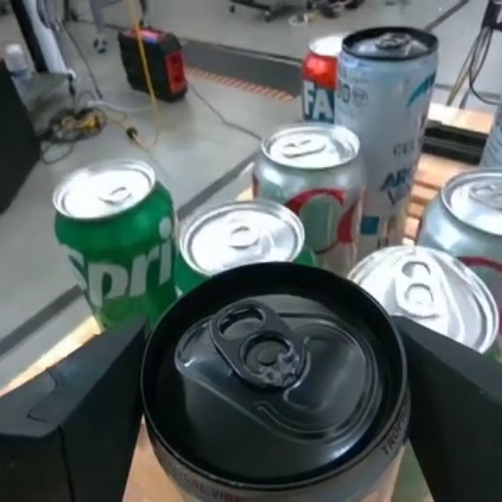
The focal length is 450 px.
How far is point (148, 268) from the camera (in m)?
0.24
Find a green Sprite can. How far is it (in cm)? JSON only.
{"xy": [423, 285], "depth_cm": 15.9}
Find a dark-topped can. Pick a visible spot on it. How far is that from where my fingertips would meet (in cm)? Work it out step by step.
Where the fingertips would meet: pixel (268, 334), depth ≈ 11.0 cm
Dark-topped can: pixel (274, 384), depth ≈ 8.5 cm
Ahead = object depth - fingertip depth = 8.5 - 11.0 = -2.5 cm
Right of the fingertips ≈ -0.1 cm
Down from the fingertips ≈ 0.5 cm
Distance = √(ahead² + right² + down²) = √((-2.5)² + (-0.1)² + 0.5²) = 2.6 cm
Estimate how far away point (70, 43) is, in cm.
342.8
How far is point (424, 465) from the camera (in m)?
0.09
